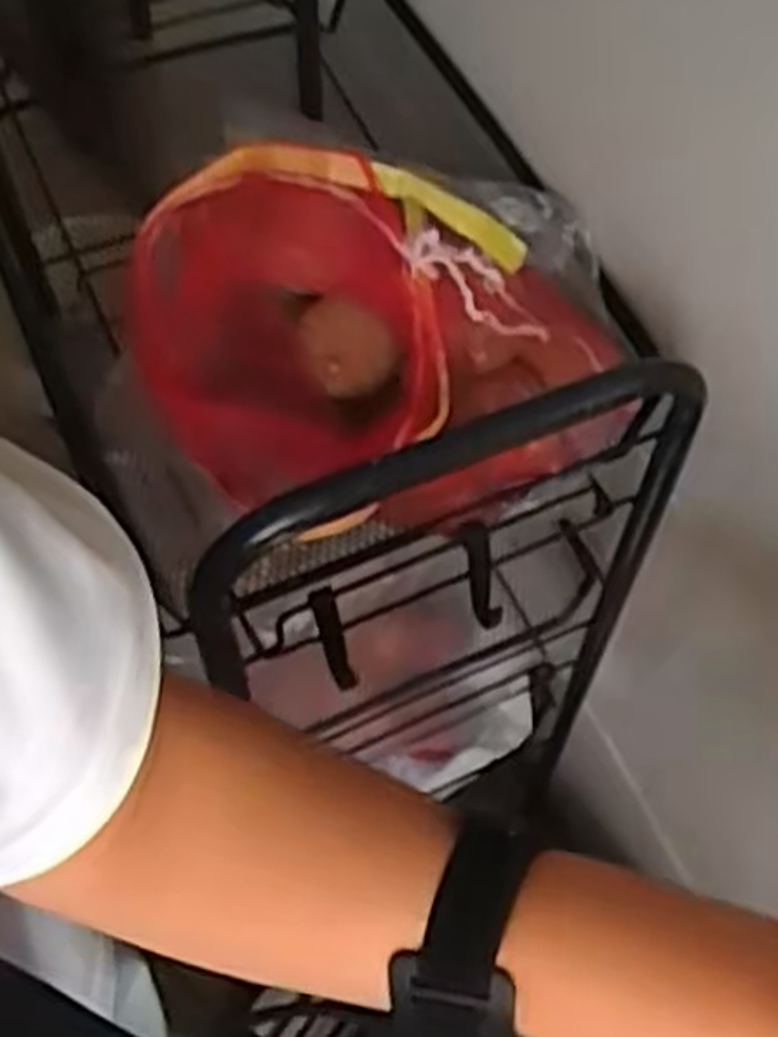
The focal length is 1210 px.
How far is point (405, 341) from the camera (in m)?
0.460
